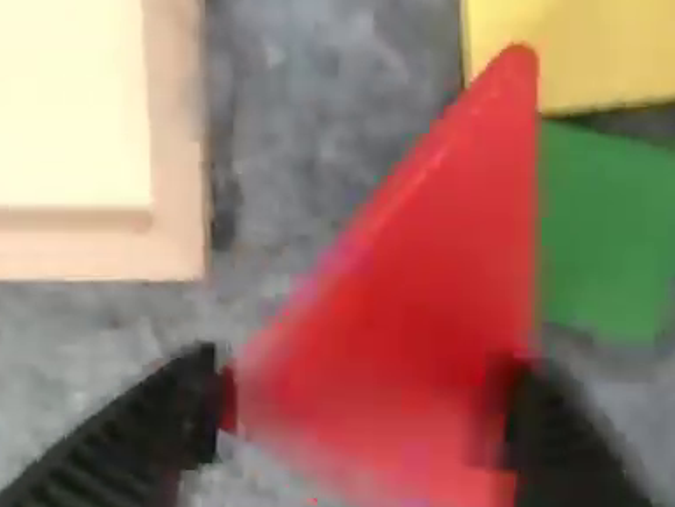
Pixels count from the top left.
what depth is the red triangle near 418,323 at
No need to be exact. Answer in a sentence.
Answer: Along the camera's viewing axis, the red triangle near 418,323 is 12 centimeters out.
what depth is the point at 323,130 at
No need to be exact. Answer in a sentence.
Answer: Along the camera's viewing axis, the point at 323,130 is 15 centimeters out.
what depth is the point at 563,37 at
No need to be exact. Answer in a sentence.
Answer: Along the camera's viewing axis, the point at 563,37 is 14 centimeters out.
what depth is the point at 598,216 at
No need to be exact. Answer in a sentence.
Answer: Along the camera's viewing axis, the point at 598,216 is 15 centimeters out.
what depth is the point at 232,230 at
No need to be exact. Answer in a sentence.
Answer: Along the camera's viewing axis, the point at 232,230 is 16 centimeters out.
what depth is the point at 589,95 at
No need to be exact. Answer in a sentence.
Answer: Along the camera's viewing axis, the point at 589,95 is 15 centimeters out.
